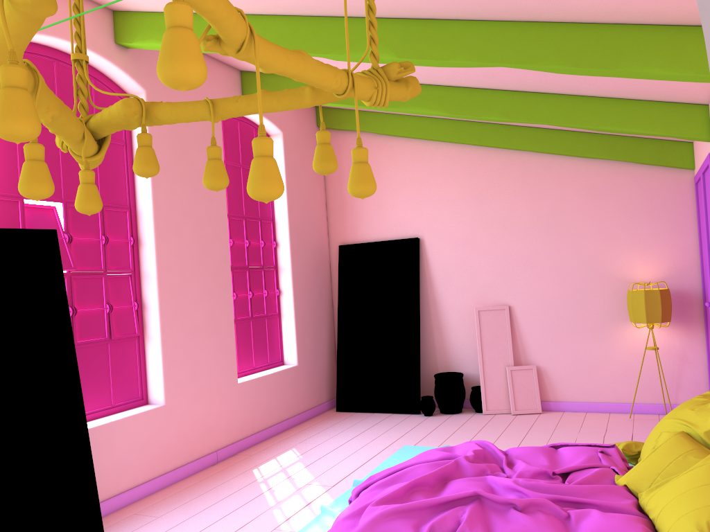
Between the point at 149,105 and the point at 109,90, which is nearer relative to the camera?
the point at 149,105

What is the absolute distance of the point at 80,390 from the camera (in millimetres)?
4204

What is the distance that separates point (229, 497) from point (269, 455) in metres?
1.18

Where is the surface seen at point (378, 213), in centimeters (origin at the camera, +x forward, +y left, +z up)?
(821, -32, 80)

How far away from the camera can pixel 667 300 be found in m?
6.39

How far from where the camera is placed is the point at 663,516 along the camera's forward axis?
3083 mm

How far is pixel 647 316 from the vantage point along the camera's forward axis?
638 cm

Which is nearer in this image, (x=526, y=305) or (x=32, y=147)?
(x=32, y=147)

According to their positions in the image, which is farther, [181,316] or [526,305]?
[526,305]

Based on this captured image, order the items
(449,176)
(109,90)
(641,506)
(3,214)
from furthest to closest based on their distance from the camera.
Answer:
1. (449,176)
2. (109,90)
3. (3,214)
4. (641,506)

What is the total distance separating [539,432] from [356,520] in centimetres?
334

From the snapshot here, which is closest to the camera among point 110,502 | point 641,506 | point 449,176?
point 641,506

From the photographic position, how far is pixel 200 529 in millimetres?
4393

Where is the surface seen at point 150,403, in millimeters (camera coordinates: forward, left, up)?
(5553, 1844, -1179)

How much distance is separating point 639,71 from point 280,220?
488 centimetres

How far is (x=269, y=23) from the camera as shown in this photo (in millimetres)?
4561

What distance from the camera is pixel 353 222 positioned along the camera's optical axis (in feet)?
27.5

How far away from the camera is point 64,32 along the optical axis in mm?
4761

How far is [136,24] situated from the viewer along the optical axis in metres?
5.11

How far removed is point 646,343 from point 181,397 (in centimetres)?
482

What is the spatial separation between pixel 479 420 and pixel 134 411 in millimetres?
3827

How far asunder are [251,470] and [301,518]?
1.39 meters

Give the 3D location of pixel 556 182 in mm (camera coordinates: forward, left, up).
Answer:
(7242, -2372, 1068)
